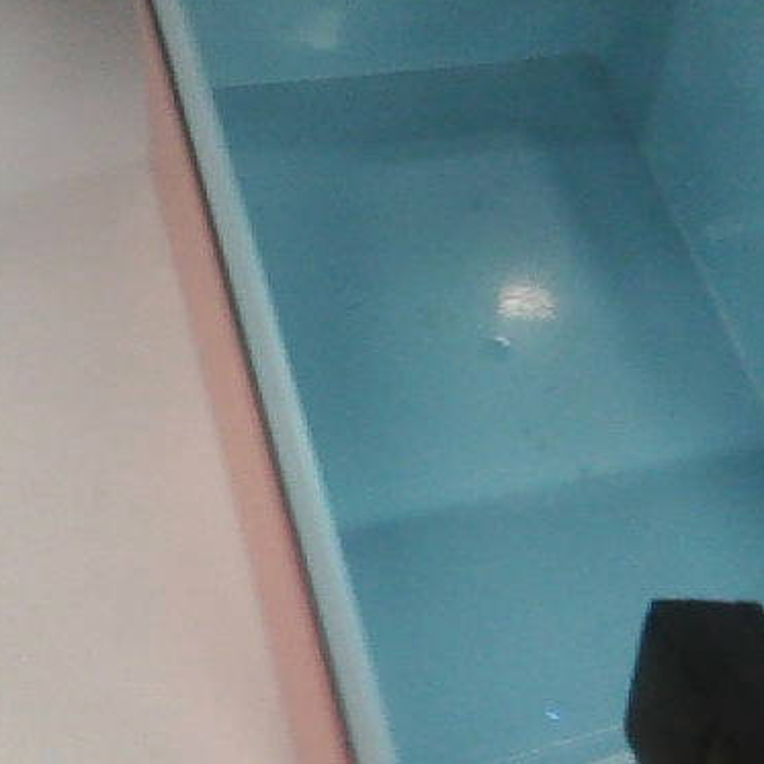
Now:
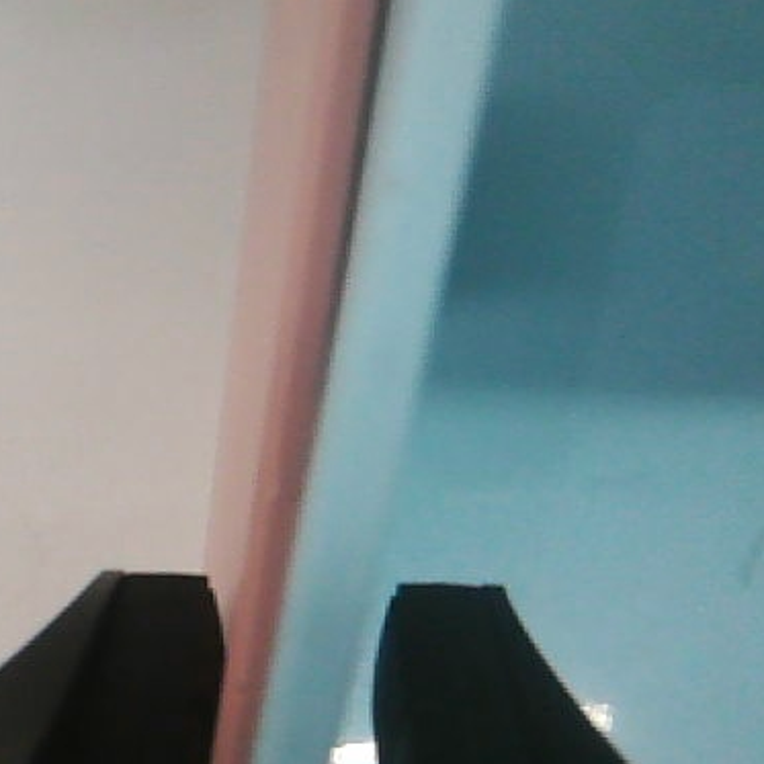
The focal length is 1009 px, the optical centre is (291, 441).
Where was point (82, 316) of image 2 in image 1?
[20, 287]
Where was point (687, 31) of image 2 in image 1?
out of view
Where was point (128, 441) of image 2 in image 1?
[62, 374]
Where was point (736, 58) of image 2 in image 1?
out of view
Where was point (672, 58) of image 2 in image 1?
out of view
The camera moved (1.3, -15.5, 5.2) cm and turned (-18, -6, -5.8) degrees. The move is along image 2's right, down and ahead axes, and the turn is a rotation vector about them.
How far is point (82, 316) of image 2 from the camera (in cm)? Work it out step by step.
In image 1: (20, 287)
Lens distortion: small
Corrected for the turn = (20, 287) rotated by (18, 6, 5.8) degrees = (143, -83)
Disparity in y = -83 - 316 = -399 px
Pixels from centre = -83 - 441 = -524 px
Depth = (focal length * move down - pixels from centre * move ahead) / disparity = (1009 * (-15.5) - (-524) * 5.2) / (-399) = (-15639.5 - (-2724.8)) / (-399) = -12914.7 / (-399) = 32.4 cm
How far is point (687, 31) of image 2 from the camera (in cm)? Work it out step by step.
In image 1: out of view, so can't triangulate
Depth by eye ≈ 19.8 cm
